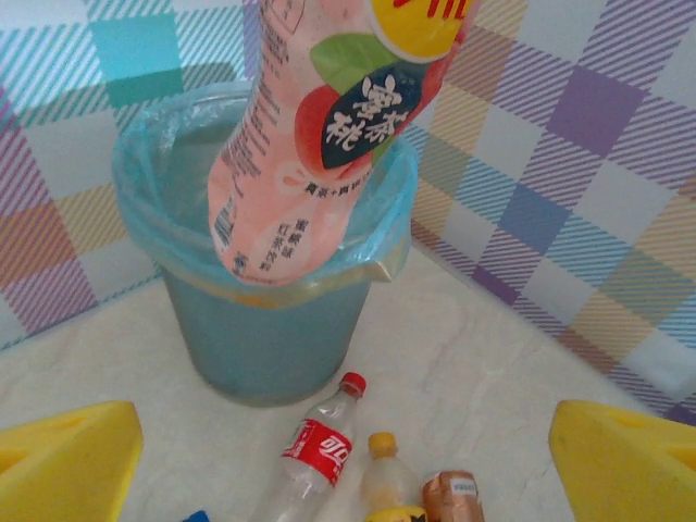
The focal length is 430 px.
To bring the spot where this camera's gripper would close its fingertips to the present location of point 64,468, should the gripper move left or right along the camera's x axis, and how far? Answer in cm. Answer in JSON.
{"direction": "left", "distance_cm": 4.6}

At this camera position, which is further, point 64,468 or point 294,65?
point 294,65

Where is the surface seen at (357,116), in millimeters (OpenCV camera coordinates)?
(5, -47, 137)

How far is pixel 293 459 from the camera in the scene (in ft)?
1.381

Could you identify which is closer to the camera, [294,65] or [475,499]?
[294,65]

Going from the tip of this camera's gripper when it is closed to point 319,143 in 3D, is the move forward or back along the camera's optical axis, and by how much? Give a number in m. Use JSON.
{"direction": "forward", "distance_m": 0.055}

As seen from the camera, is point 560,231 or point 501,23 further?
point 560,231

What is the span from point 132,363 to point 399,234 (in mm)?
392

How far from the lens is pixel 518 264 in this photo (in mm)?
706

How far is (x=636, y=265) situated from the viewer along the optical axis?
1.877ft

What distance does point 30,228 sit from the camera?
0.479m

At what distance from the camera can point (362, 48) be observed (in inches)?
4.72

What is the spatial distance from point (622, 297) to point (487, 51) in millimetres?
398

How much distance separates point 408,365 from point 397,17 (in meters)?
0.514

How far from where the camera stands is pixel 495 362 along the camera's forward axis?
0.603 meters

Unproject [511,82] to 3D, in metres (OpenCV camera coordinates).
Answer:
(0.236, -0.251, 0.590)

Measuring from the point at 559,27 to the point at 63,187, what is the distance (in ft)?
2.032

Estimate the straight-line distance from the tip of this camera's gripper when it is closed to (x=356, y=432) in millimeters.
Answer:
408

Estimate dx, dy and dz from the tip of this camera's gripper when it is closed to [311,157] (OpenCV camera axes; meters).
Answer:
(-0.012, -0.073, 0.061)

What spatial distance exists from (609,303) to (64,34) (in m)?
0.744

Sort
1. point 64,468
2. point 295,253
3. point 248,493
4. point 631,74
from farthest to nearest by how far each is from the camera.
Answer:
1. point 631,74
2. point 248,493
3. point 295,253
4. point 64,468

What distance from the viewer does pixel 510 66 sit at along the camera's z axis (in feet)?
1.908

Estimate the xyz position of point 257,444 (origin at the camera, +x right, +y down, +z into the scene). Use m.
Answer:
(-0.096, 0.206, 0.481)

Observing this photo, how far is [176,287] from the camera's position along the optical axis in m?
0.369

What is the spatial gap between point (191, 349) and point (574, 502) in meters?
0.447

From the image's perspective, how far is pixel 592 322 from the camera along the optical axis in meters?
0.653

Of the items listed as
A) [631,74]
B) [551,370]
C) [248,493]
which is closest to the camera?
[248,493]
